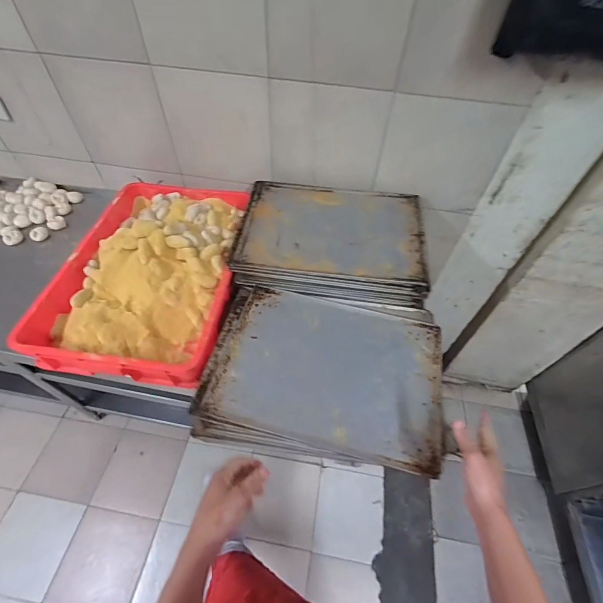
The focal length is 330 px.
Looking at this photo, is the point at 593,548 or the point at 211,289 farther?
the point at 593,548

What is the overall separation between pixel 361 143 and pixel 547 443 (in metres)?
1.368

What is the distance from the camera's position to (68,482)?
53.94 inches

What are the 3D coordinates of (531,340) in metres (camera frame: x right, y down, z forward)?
(0.901, 0.152, 1.298)

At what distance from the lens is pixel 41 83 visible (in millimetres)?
896

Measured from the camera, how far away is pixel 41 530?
1.271 meters

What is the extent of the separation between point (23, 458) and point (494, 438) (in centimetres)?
205.5

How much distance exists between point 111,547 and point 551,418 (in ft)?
5.870

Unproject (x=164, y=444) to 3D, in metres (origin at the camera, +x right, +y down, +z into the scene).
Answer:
(-0.586, 0.615, 1.423)

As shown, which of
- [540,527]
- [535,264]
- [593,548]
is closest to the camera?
[535,264]

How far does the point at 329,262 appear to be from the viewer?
76.8cm

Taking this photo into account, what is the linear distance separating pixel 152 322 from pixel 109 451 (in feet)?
3.236

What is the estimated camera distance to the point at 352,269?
2.510 feet

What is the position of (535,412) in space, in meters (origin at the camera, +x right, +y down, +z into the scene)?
(1.034, 0.489, 1.463)

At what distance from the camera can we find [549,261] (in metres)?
1.013

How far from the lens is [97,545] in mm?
1255

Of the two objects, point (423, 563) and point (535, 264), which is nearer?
point (535, 264)

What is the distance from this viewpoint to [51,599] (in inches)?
45.36

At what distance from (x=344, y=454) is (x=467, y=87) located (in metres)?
0.820

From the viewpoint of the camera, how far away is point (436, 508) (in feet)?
4.326

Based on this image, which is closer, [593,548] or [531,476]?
[593,548]

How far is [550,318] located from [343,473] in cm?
98.5

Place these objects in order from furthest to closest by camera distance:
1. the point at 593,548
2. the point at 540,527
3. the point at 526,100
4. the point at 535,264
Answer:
the point at 540,527, the point at 593,548, the point at 535,264, the point at 526,100
